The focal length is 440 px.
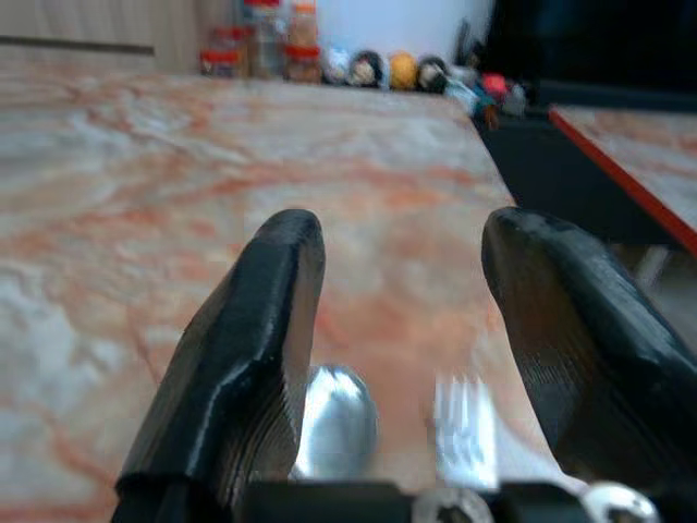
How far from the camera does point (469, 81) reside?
1.281 m

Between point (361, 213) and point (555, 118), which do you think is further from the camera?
point (555, 118)

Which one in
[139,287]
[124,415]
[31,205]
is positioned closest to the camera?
[124,415]

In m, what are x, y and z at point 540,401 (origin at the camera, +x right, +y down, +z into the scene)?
(0.033, 0.025, 0.076)

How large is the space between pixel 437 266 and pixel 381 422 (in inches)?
5.44

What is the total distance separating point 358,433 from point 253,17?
1.334 m

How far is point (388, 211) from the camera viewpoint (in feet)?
1.240

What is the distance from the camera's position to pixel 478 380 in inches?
8.85

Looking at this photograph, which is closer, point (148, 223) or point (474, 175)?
point (148, 223)

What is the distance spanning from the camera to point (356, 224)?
0.354 m

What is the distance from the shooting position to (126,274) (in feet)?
0.928

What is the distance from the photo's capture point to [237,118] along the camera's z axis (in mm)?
563

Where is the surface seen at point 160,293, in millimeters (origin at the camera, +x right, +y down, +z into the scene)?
(-115, 23, 269)

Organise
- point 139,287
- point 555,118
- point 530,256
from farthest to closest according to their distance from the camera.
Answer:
point 555,118, point 139,287, point 530,256

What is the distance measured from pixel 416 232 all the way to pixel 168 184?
0.739 feet

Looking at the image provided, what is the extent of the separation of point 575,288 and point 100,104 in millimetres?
663

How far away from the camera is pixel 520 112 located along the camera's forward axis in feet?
3.644

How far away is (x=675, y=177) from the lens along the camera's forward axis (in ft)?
1.591

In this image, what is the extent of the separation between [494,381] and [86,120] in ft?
1.767

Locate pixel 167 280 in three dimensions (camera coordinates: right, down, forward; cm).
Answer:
(-11.6, 1.6, 28.0)

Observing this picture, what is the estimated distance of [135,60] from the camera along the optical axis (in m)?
1.005

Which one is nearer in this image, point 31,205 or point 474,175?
point 31,205

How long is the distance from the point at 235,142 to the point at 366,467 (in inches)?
15.78
